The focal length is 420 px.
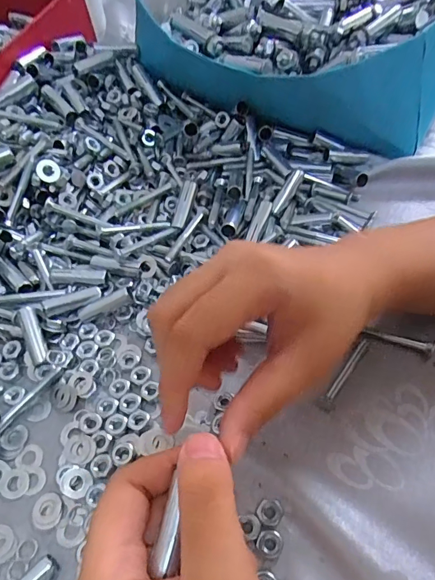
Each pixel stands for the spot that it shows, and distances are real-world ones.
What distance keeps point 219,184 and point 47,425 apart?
23.0 cm

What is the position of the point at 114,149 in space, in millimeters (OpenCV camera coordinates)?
(-83, -109, 362)

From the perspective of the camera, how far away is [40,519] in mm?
216

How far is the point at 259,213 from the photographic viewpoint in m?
0.331

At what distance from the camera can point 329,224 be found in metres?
0.332

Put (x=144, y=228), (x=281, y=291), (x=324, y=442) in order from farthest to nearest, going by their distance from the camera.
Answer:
(x=144, y=228)
(x=324, y=442)
(x=281, y=291)

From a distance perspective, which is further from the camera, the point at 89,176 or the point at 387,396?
the point at 89,176

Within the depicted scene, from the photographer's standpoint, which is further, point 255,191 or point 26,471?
point 255,191

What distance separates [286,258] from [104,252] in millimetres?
190

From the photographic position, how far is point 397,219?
348 millimetres

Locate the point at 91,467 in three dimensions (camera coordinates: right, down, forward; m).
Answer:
(-0.072, 0.103, 0.229)

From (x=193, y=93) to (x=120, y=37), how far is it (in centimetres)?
23.4

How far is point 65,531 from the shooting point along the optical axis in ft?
0.703

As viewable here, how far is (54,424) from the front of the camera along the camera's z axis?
0.838 ft

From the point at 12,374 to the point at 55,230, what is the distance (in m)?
0.122

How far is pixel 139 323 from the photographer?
288 mm

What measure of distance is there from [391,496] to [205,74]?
13.42 inches

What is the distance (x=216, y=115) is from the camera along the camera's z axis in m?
0.388

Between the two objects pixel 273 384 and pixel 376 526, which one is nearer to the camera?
pixel 273 384

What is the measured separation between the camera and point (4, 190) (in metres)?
0.329

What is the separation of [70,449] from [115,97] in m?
0.302

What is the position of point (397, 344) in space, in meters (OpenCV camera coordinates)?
(0.119, 0.038, 0.269)

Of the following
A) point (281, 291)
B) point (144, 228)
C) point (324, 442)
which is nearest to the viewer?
point (281, 291)
